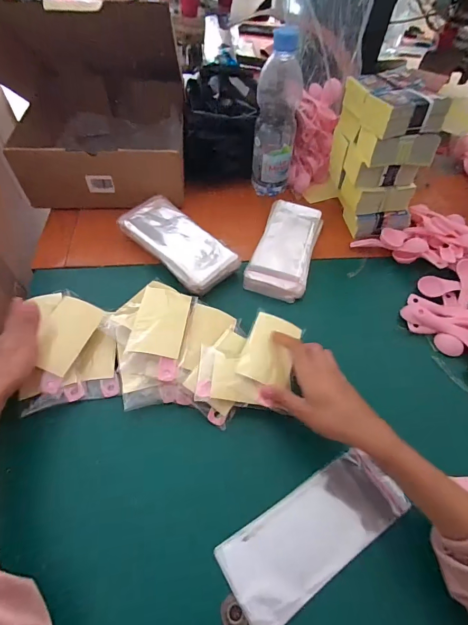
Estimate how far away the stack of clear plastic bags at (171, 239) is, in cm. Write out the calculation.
Opposite edges: (136, 206), (221, 282)
Physical size ~ 17.1 cm
Apparent size = sqrt((221 - 136)**2 + (282 - 206)**2) = 114 px
Focal length ~ 340 px
Distance from the camera = focal length * physical size / apparent size = 340 * 17.1 / 114 = 51.0 cm
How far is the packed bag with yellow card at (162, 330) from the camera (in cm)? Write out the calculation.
Opposite edges: (171, 288), (151, 356)
Physical size ~ 8.6 cm
Apparent size = sqrt((171 - 151)**2 + (356 - 288)**2) = 71 px
Distance from the camera = focal length * physical size / apparent size = 340 * 8.6 / 71 = 41.2 cm
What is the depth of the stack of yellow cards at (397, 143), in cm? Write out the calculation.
Opposite edges: (403, 69), (365, 238)
Physical size ~ 27.6 cm
Apparent size = sqrt((403 - 365)**2 + (238 - 69)**2) = 173 px
Distance from the camera = focal length * physical size / apparent size = 340 * 27.6 / 173 = 54.2 cm
